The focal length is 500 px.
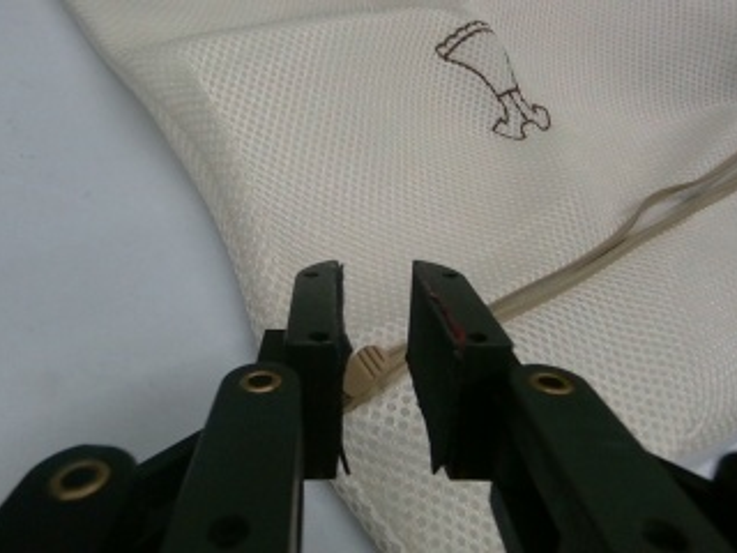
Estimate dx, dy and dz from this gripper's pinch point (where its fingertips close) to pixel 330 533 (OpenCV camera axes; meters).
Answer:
(-0.011, 0.067, 0.030)

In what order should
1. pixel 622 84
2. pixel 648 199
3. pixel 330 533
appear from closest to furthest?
pixel 330 533, pixel 648 199, pixel 622 84

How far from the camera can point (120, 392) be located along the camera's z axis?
0.496 ft

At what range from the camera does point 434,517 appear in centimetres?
13.5

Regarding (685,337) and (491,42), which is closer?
(685,337)

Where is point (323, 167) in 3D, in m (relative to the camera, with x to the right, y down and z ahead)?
(-0.020, -0.048, 0.220)

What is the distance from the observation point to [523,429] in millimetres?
68

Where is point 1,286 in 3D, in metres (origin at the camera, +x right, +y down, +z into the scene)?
(-0.127, 0.004, 0.161)

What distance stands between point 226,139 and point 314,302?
5.37 inches

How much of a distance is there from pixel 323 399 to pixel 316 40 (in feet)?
0.70

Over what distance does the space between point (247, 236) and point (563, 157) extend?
0.18 m

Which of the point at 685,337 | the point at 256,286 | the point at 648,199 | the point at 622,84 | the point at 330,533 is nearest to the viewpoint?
the point at 330,533

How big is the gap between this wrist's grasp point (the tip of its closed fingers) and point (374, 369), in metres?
0.05

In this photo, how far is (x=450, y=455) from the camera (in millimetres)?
82

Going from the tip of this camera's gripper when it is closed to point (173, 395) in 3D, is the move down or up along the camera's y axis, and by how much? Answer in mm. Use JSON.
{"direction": "down", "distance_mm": 30}

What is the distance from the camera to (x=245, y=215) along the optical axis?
19.0cm

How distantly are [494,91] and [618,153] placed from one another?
79 mm

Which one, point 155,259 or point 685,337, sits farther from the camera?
point 685,337

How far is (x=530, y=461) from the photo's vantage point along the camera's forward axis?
0.07 metres

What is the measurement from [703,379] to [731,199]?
12.7 cm

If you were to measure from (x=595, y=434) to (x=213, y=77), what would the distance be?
0.682 ft

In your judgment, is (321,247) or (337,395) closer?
(337,395)

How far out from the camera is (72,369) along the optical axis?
15.1 centimetres

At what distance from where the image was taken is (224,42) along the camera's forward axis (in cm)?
22.2

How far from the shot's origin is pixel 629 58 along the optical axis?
1.111 ft

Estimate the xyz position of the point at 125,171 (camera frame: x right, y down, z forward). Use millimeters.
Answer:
(-103, -44, 203)

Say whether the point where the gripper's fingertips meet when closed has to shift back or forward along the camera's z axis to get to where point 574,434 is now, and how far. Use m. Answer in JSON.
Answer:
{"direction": "back", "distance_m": 0.051}
